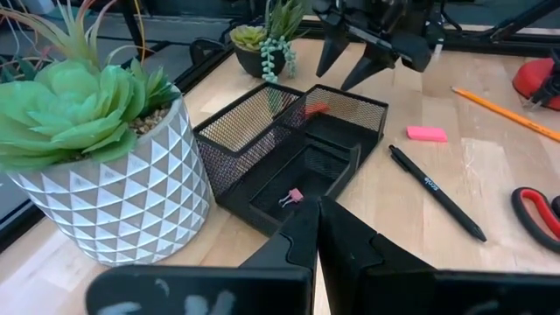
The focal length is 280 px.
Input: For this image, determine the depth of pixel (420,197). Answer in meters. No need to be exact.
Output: About 0.30 m.
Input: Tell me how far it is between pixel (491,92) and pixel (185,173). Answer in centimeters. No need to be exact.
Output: approx 48 cm
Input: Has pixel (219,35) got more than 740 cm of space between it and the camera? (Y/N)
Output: N.
